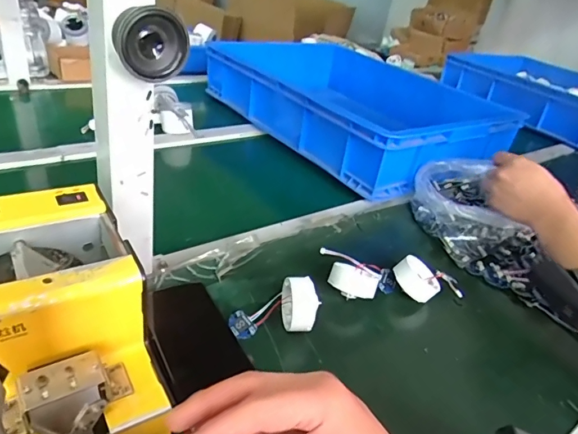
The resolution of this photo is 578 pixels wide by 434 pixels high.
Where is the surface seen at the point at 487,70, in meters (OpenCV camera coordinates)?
(0.535, -0.394, 1.187)

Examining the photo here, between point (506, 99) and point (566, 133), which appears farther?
point (506, 99)

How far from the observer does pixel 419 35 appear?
5.832ft

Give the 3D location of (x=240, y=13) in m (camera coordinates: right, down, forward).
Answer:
(-0.273, -1.153, 2.501)

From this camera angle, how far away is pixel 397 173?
70.4cm

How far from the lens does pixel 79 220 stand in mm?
328

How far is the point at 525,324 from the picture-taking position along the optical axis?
547mm

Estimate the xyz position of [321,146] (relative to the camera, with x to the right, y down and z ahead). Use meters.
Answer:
(0.057, -0.123, 0.767)

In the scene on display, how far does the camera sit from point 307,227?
1.957 ft

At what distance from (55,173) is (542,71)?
134.5cm

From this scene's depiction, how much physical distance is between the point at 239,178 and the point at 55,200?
0.657 m

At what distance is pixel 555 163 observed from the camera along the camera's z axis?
1.007m

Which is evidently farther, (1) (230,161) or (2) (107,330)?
(1) (230,161)

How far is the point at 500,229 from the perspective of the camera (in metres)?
0.634

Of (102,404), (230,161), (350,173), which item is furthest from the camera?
(230,161)

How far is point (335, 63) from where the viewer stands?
3.828 ft

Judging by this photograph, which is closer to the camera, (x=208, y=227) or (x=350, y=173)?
(x=350, y=173)

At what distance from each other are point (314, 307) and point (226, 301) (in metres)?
0.098

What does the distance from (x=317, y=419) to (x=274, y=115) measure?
2.376 feet

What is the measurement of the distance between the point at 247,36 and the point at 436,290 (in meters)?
2.353

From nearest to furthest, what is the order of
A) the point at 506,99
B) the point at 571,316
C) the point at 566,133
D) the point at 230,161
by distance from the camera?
the point at 571,316, the point at 230,161, the point at 566,133, the point at 506,99

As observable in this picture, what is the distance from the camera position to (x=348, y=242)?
601mm

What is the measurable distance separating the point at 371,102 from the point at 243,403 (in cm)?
100.0
